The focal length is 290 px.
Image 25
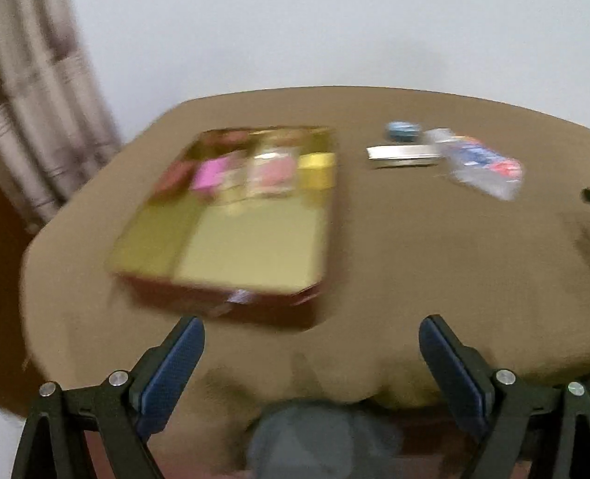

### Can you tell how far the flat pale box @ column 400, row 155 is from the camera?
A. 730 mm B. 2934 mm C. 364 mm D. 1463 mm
C

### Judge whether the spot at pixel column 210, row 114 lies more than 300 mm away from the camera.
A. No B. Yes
B

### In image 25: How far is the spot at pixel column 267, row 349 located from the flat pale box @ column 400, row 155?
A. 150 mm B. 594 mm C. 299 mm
C

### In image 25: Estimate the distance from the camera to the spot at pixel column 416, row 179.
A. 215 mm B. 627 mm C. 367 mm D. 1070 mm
C

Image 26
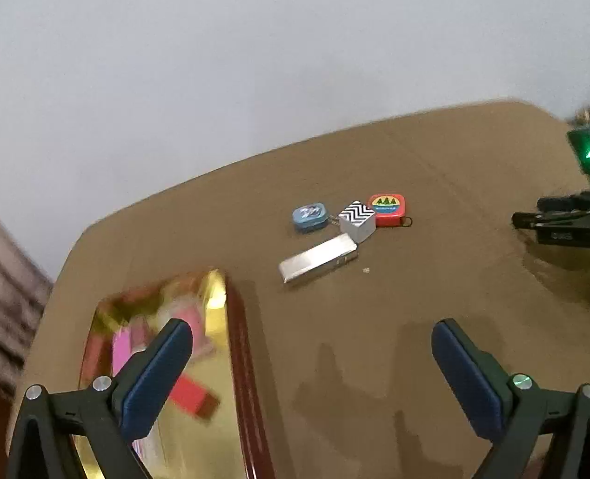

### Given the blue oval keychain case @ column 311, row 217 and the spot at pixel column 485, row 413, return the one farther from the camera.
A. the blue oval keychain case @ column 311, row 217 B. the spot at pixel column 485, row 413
A

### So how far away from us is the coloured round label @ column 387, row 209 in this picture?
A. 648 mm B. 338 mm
B

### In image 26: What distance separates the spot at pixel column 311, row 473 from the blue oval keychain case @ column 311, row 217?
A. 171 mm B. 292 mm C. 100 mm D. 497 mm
B

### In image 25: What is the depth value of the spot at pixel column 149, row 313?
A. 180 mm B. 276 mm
B

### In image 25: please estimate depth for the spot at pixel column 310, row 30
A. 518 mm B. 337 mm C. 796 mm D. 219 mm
A

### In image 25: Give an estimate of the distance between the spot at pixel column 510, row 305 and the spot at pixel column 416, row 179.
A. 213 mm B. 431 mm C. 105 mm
A

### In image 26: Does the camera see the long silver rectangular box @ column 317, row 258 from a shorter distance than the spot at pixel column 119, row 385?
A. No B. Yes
A

